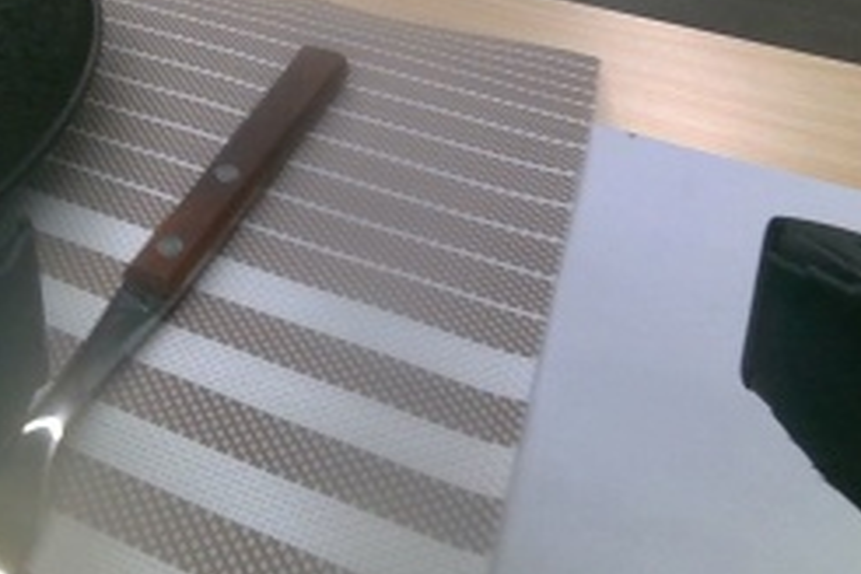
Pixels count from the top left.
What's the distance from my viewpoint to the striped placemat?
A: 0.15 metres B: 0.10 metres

A

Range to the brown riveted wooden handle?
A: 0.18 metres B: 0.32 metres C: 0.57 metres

A

